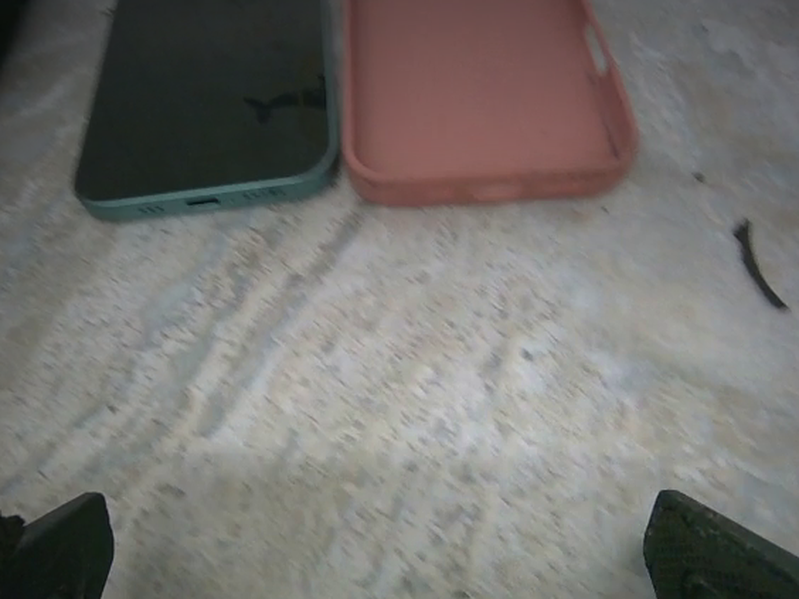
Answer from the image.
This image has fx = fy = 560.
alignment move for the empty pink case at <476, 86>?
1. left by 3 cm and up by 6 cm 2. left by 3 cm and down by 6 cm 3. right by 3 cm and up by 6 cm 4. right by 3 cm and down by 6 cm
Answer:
3
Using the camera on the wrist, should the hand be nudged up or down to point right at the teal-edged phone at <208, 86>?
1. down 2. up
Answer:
2
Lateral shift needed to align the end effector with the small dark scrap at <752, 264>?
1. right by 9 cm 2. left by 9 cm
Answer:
1
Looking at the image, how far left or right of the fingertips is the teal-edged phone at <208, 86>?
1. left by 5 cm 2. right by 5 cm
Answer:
1
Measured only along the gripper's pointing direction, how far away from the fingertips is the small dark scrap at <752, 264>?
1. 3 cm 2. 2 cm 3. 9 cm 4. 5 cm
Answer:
4
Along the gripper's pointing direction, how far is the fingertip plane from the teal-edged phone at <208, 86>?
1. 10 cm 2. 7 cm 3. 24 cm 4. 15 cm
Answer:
1
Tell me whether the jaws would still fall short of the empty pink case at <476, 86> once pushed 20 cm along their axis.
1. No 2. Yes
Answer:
1
